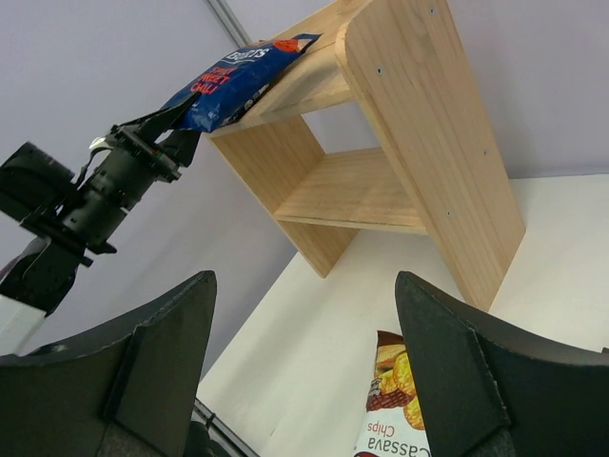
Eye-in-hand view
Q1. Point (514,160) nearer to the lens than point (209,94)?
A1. Nope

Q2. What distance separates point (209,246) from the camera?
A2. 36.0 inches

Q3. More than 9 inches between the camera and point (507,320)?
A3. Yep

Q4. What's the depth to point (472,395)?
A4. 3.3 inches

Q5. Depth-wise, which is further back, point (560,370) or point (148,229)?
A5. Point (148,229)

